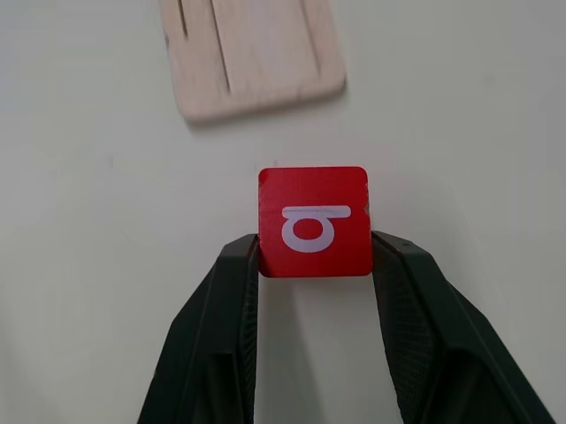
Along the camera's viewing axis, pixel [286, 122] is 14.3 cm out.
Of pixel [397, 377] and pixel [187, 60], the one nearer the lens is pixel [397, 377].
The distance from the camera to pixel [221, 102] exceeds that to pixel [419, 403] by 7.8 cm.
The distance separating pixel [397, 377] and pixel [187, 60] is roughly 13.9 cm.
